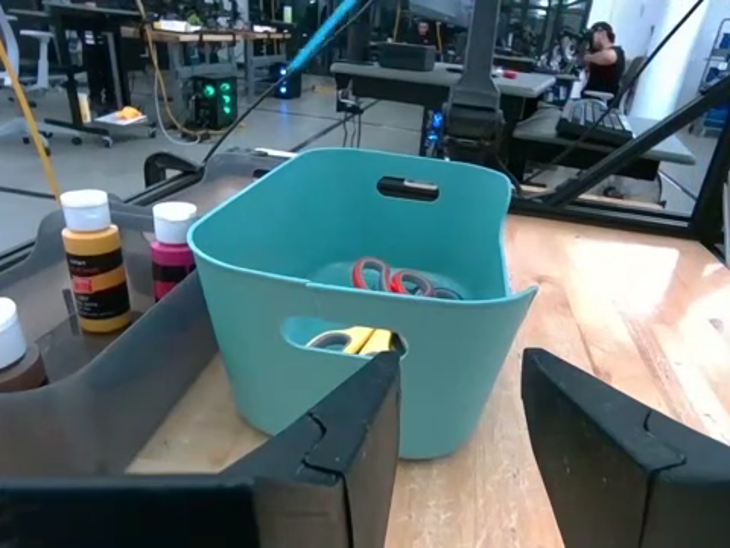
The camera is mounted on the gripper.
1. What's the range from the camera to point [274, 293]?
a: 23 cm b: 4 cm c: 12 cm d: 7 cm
a
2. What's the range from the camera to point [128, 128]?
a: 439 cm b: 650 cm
a
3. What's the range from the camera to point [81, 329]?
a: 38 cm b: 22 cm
a
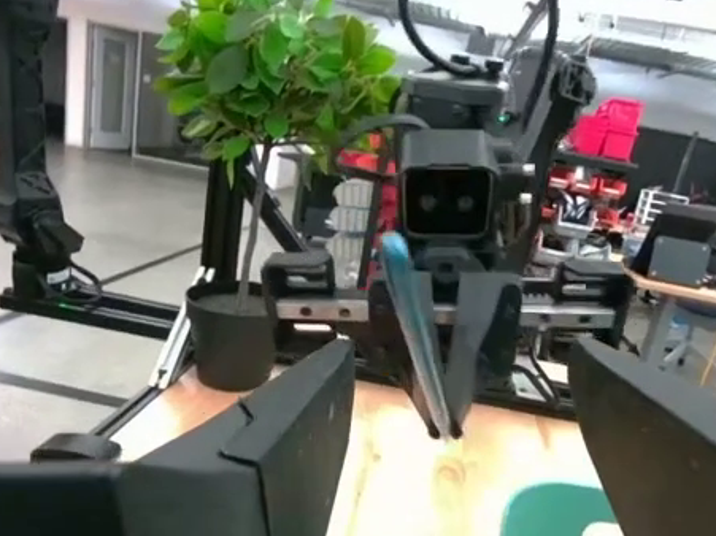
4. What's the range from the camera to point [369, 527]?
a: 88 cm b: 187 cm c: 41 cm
c
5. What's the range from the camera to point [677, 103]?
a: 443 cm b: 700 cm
a
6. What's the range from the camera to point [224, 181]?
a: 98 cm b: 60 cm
b
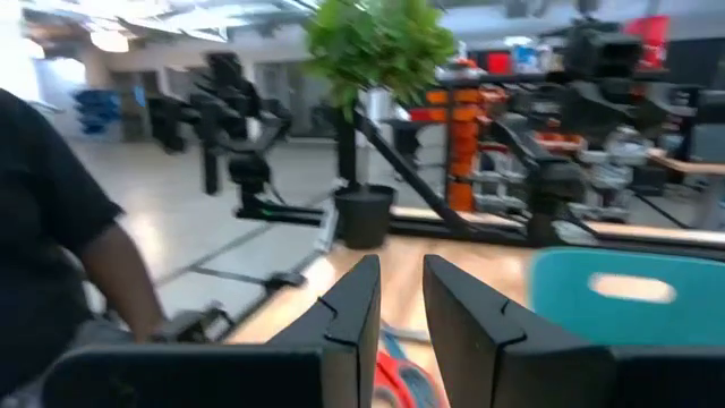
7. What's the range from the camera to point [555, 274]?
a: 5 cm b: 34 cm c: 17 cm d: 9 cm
b
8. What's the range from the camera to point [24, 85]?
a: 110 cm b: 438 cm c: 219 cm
b
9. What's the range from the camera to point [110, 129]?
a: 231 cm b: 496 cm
b
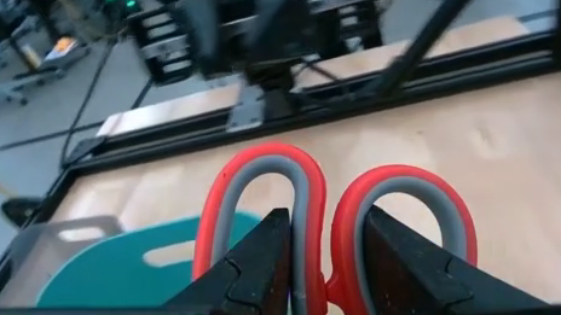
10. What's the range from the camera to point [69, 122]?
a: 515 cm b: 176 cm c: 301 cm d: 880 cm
c
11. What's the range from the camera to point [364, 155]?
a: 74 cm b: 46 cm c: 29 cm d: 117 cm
b
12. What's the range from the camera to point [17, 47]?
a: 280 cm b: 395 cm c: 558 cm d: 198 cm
b
